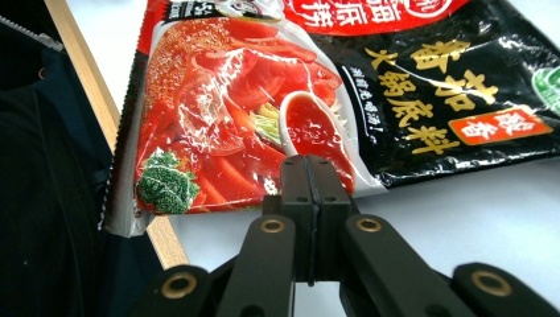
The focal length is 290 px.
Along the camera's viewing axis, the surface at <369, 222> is 7.1cm out.
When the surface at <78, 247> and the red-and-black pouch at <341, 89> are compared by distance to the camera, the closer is the red-and-black pouch at <341, 89>.
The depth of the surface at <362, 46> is 18.0cm.
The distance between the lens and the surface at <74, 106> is 28.3cm.
